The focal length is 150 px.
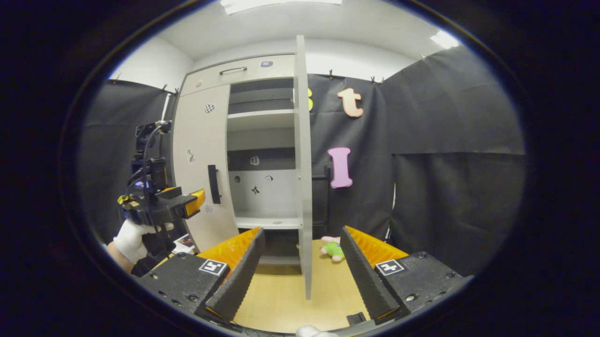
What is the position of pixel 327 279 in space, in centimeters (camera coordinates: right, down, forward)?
(3.6, 16.8, 15.5)

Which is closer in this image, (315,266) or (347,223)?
(315,266)

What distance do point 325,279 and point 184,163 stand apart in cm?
24.1

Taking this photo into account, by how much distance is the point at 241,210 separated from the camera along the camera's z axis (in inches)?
8.88

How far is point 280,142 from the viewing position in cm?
22.0

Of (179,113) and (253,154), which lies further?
(253,154)

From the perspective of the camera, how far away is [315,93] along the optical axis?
0.912 feet

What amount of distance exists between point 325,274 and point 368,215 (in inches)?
7.73

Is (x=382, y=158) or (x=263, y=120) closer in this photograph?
(x=263, y=120)

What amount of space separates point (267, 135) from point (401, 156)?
0.885 ft

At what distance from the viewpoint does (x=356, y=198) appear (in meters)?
0.304

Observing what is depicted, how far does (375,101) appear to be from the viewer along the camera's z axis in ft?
0.936

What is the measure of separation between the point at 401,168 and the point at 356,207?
14.0 cm

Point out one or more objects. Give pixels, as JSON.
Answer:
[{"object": "wooden floor", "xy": [281, 299]}]

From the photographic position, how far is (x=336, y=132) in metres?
0.289

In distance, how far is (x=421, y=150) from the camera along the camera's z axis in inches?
8.25

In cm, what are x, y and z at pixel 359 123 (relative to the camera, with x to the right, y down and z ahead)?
(12.4, -11.7, 28.9)

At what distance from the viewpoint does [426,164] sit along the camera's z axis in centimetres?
20.4
